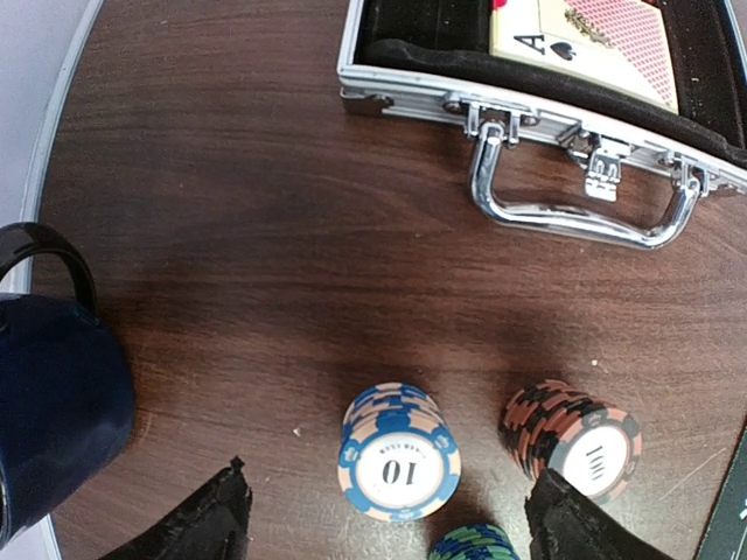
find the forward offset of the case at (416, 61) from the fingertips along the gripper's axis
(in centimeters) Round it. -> Around 7cm to go.
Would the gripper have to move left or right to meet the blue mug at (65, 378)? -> Confirmed: left.
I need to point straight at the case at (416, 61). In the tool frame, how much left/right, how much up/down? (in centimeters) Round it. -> It's 1cm right and 11cm up in the gripper's frame.
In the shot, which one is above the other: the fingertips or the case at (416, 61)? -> In the shot, the case at (416, 61) is above the fingertips.
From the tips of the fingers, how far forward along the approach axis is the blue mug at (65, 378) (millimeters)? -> Still 16mm.
